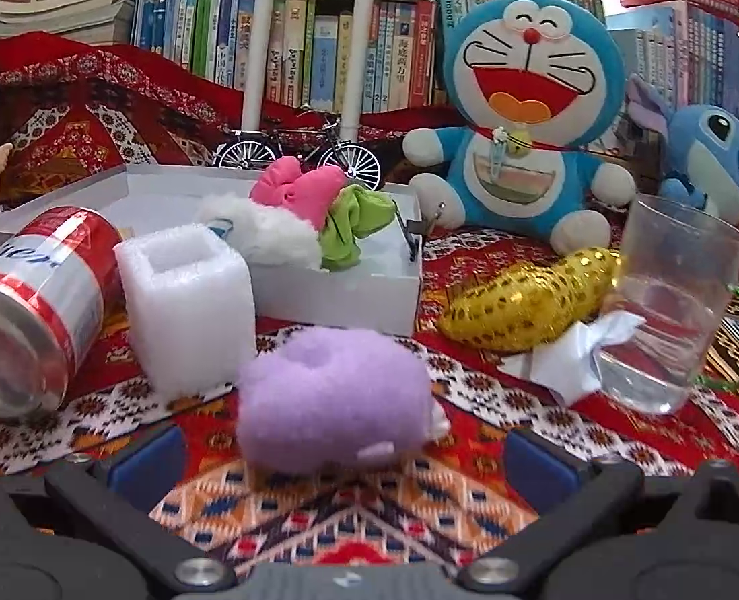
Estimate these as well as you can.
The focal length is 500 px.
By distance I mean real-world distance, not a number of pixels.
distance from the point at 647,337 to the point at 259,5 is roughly 49 centimetres
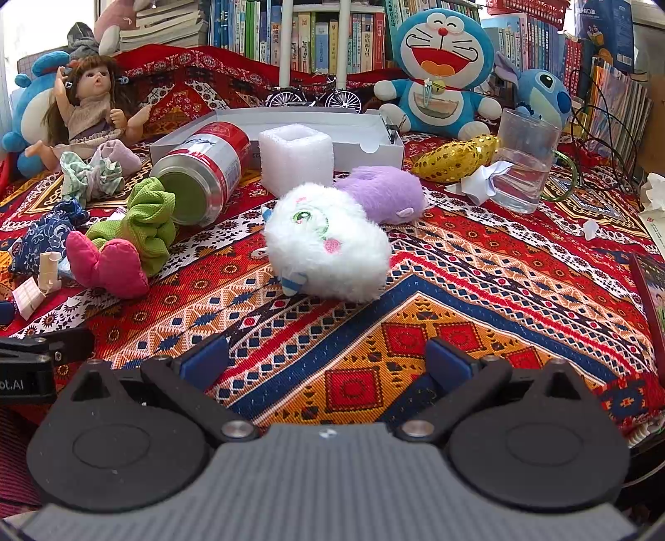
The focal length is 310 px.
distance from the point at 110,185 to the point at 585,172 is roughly 80 centimetres
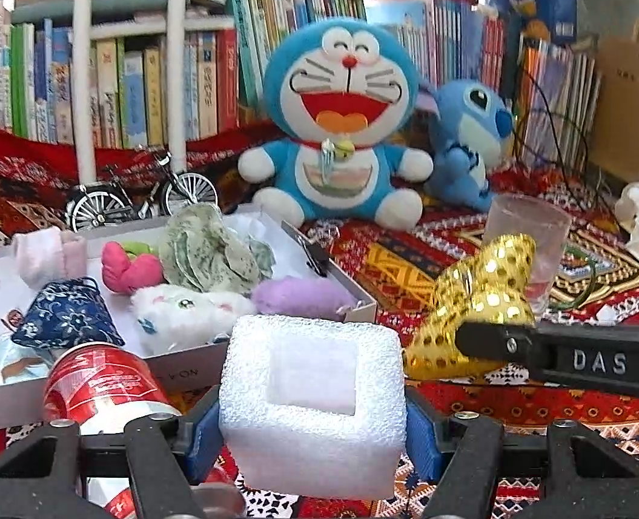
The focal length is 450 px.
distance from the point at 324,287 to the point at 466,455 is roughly 23 centimetres
